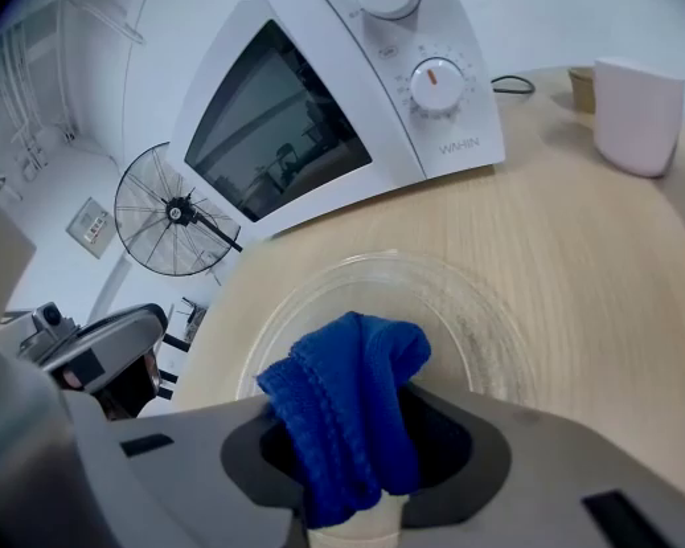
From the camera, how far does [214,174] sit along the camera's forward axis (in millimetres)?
283

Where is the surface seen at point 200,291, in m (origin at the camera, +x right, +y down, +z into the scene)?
(-1.755, 0.198, 2.250)

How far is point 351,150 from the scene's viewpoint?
0.628 ft

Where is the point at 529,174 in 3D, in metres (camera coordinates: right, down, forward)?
(0.168, -0.097, 0.129)

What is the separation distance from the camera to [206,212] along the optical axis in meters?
1.181

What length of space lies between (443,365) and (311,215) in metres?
0.264

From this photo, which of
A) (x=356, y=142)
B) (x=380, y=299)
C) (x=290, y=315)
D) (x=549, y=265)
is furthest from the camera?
(x=290, y=315)

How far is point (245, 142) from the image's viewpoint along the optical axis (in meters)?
0.221

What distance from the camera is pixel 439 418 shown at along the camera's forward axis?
62 millimetres

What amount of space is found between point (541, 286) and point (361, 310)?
0.420 ft

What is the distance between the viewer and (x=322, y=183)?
24.1cm

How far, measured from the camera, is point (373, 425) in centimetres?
6.9

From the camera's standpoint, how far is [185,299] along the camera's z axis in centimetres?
213.8

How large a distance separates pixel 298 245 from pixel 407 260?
20.0 cm

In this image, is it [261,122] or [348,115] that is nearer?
[348,115]

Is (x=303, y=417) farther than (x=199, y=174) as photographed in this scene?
No

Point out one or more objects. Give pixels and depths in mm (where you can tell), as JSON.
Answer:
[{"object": "glass plate", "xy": [478, 330]}, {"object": "bunched blue cloth", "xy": [347, 397], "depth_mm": 70}]

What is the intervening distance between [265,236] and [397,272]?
0.314 metres
